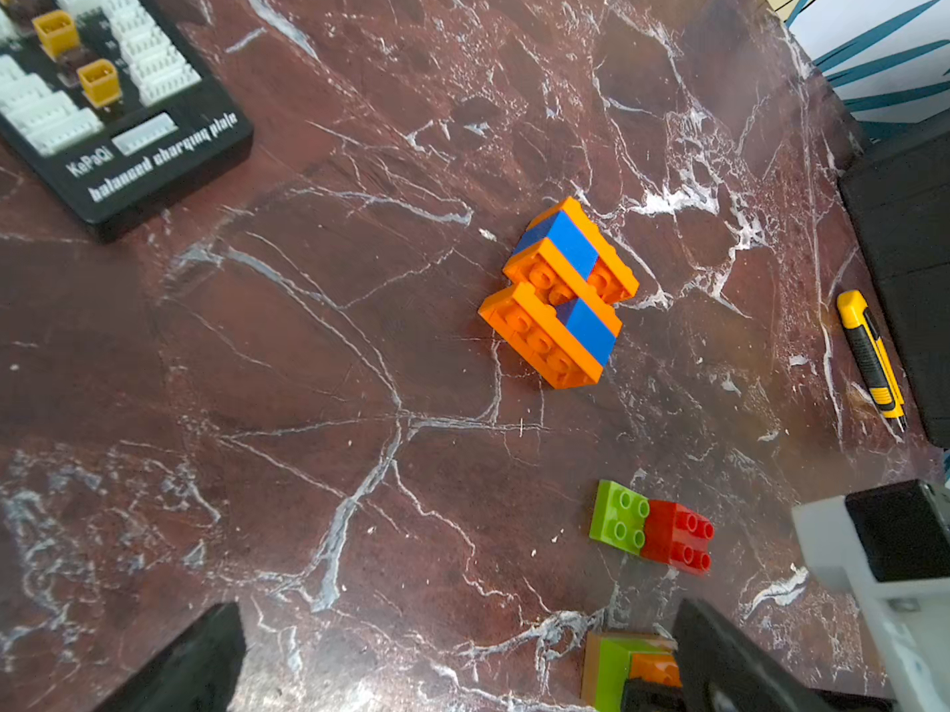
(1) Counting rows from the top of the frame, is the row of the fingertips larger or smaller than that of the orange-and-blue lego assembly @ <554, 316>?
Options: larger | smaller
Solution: larger
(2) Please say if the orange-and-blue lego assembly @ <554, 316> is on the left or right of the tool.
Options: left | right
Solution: right
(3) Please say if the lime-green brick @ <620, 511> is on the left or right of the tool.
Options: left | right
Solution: right
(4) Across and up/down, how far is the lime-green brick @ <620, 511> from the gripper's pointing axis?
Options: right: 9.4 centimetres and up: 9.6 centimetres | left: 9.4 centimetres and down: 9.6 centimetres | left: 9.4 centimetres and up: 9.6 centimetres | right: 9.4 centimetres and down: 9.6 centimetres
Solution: right: 9.4 centimetres and down: 9.6 centimetres
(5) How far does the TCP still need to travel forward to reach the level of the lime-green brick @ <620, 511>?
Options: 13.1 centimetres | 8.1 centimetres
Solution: 13.1 centimetres
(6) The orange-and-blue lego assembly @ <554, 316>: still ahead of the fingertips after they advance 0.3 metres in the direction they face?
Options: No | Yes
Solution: No
